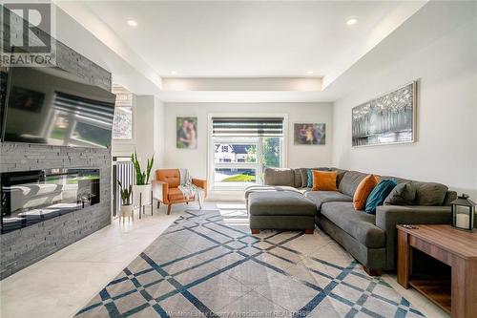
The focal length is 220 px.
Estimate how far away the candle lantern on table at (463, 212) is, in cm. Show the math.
Endpoints: (463, 194), (463, 229)
True size ≈ 30.2 cm
Size in the image = 229 - 194 = 35 px
Depth = focal length × true size / size in the image = 220 × 30.2 / 35 = 189.8 cm
